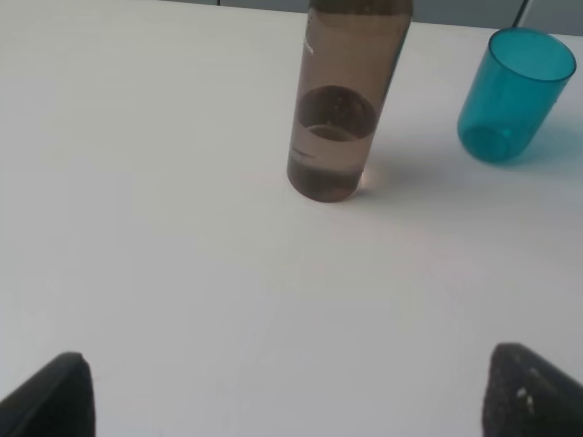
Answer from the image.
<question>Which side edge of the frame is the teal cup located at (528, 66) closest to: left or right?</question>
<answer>Right</answer>
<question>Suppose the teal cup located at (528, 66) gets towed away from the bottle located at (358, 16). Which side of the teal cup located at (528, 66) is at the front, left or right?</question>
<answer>Right</answer>
